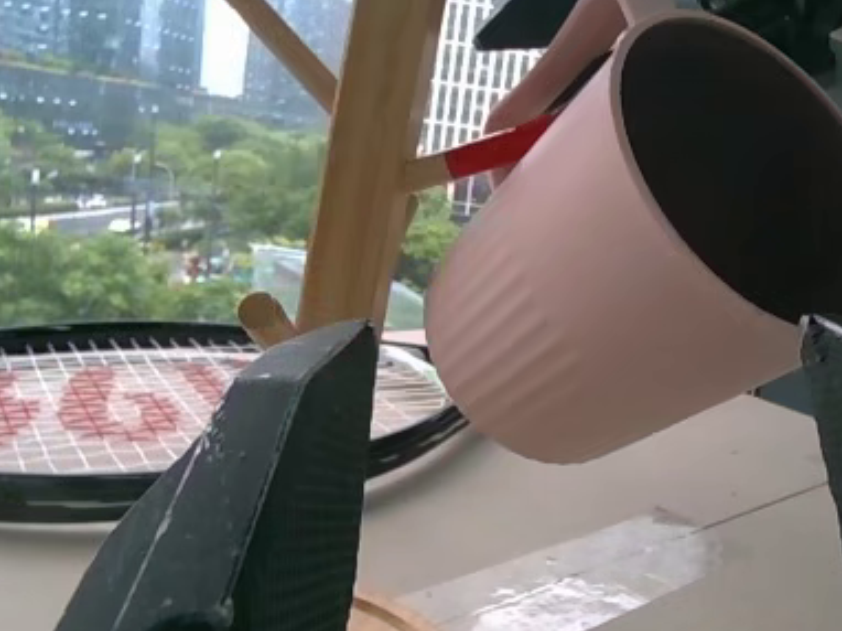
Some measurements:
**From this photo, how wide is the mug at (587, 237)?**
Roughly 10.6 centimetres.

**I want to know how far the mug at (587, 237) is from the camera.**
Roughly 17.0 centimetres.

